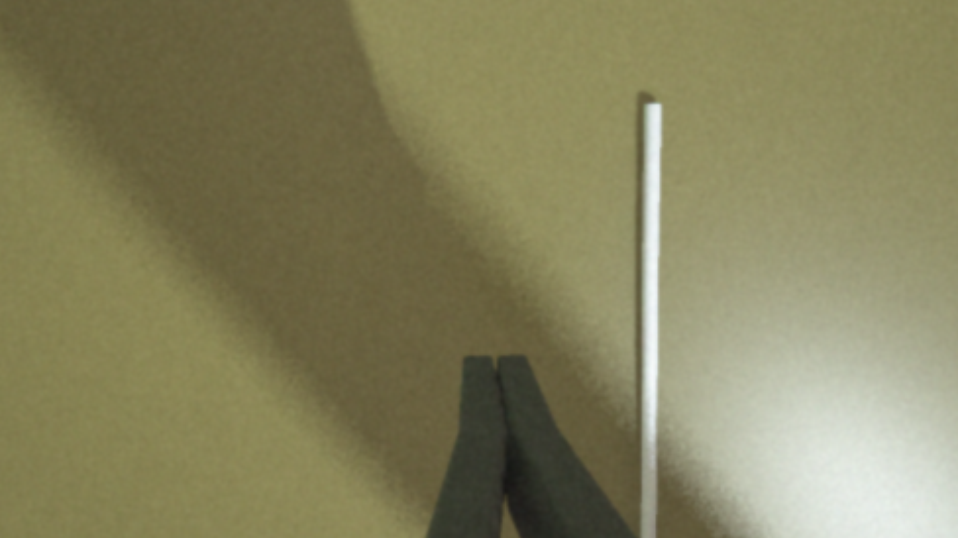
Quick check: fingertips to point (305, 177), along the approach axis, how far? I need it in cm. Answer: 5.7
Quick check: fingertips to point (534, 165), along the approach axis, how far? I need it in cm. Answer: 4.7
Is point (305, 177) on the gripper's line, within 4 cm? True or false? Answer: False.
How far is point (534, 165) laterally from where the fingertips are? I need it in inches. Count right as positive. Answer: 0.6
